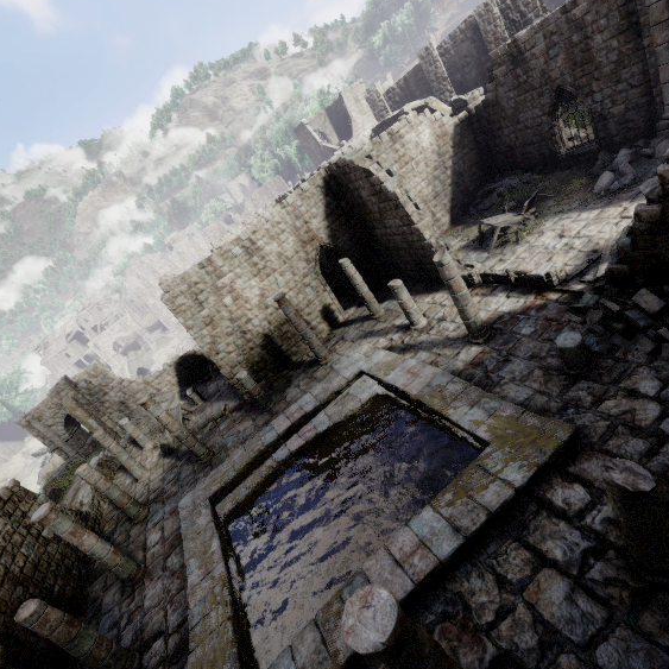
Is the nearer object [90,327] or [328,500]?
[328,500]

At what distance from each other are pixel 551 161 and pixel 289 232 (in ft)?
47.1

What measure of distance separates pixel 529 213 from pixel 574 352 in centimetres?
1069

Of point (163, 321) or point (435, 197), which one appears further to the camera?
point (163, 321)

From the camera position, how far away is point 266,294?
767 inches

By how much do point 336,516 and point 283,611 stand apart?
2.55 m

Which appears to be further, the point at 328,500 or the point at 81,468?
the point at 81,468

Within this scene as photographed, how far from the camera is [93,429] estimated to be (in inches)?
972

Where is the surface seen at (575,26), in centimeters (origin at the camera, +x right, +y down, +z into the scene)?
(984, -1253, 1586)

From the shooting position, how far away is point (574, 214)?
52.8 feet

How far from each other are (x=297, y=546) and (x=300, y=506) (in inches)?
51.7

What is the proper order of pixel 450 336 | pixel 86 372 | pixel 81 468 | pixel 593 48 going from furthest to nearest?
pixel 86 372
pixel 593 48
pixel 81 468
pixel 450 336

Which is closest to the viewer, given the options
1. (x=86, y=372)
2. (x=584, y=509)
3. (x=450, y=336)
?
(x=584, y=509)

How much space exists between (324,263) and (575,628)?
2589cm

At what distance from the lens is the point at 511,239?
56.3ft

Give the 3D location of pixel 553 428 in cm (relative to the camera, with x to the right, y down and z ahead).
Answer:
(479, 207, 827)

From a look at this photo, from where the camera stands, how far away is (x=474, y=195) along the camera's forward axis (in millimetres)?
23643

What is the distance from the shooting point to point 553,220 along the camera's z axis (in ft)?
55.0

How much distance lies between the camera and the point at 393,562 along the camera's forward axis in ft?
25.5

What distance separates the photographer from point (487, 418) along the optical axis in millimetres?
9601

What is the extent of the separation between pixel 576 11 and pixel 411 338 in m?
14.5

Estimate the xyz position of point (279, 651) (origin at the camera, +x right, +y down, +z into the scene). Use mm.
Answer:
(-1230, 7142, 8351)

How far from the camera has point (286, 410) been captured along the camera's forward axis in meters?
15.7
